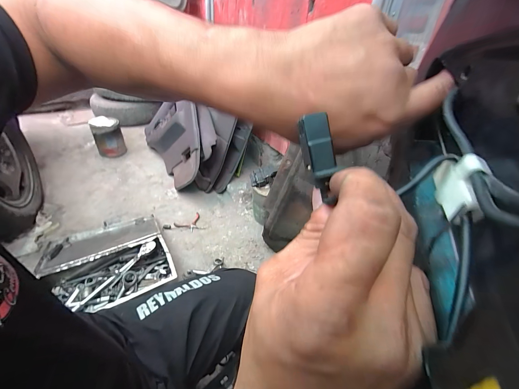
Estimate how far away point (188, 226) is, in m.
1.11
